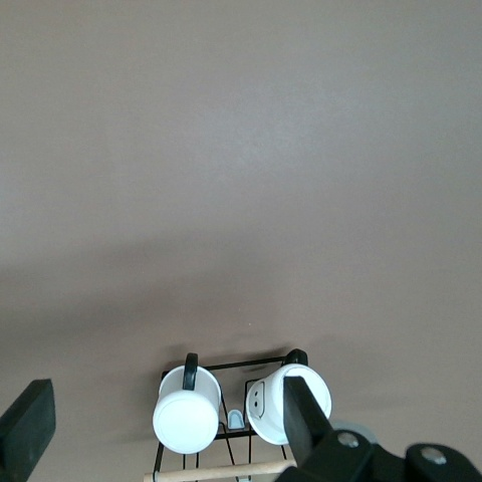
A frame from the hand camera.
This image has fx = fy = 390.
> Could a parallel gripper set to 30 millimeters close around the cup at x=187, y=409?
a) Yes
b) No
b)
